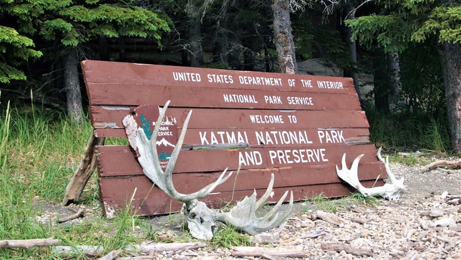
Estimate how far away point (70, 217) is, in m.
4.922
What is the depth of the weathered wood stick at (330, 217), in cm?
551.2
